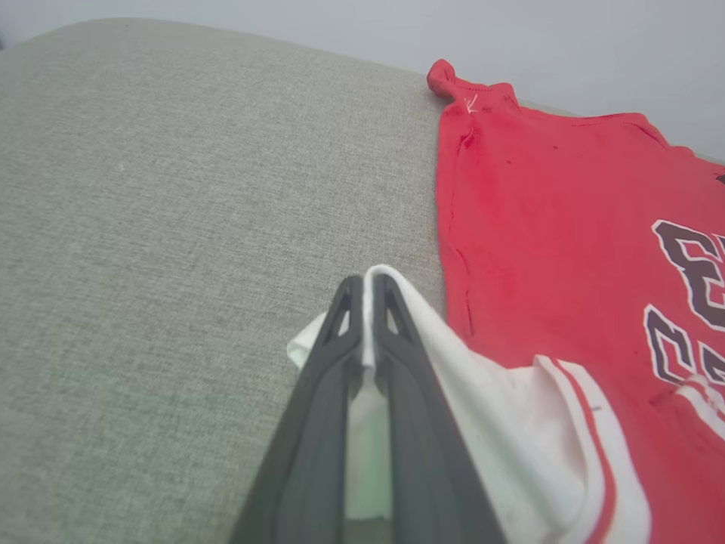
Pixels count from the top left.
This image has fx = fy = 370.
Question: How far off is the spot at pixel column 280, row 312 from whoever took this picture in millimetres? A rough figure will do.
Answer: 151 millimetres

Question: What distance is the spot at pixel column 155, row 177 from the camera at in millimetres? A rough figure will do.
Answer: 189 millimetres

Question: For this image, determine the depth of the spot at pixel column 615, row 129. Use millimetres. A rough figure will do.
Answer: 322 millimetres

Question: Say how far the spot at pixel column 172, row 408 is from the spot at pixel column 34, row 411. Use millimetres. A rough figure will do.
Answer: 42 millimetres

